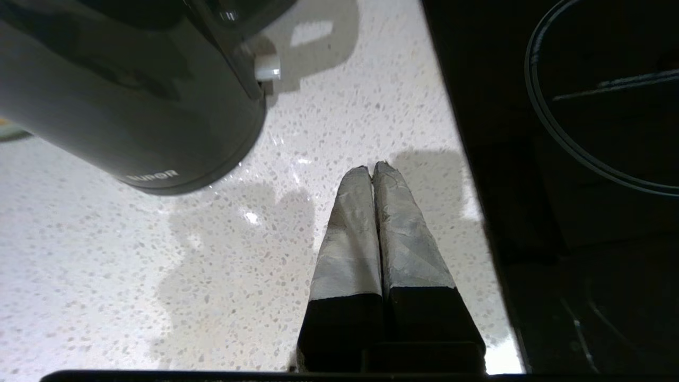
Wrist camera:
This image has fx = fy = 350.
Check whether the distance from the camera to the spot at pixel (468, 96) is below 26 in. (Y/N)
Y
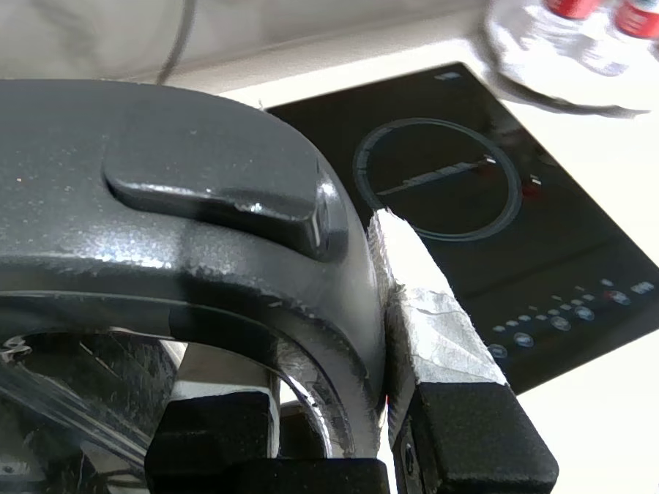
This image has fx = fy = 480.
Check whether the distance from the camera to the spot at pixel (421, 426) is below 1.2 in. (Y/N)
N
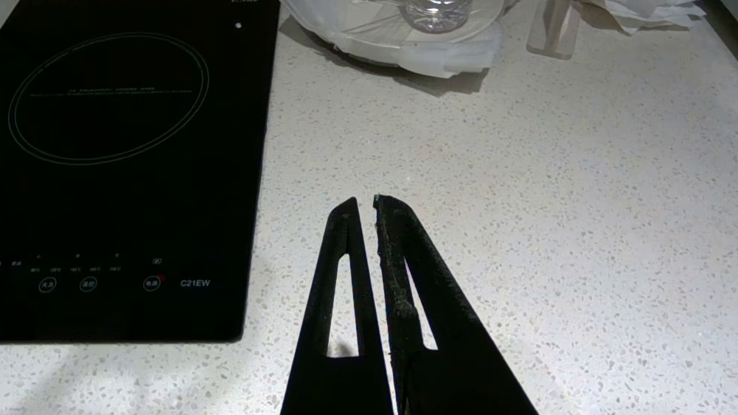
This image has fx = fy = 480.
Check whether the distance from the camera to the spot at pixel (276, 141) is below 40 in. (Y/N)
Y
